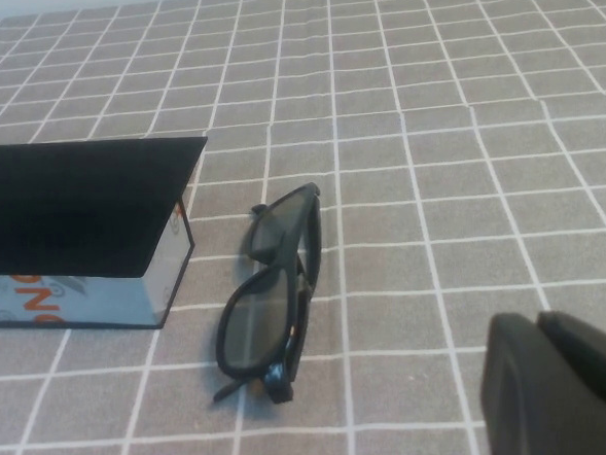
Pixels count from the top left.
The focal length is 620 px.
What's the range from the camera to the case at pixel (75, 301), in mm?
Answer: 316mm
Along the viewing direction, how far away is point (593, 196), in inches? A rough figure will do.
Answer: 15in
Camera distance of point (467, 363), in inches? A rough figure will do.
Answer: 11in
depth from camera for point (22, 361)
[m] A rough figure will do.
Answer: 0.31m
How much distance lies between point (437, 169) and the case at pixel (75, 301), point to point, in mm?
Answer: 242mm
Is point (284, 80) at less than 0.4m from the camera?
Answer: no
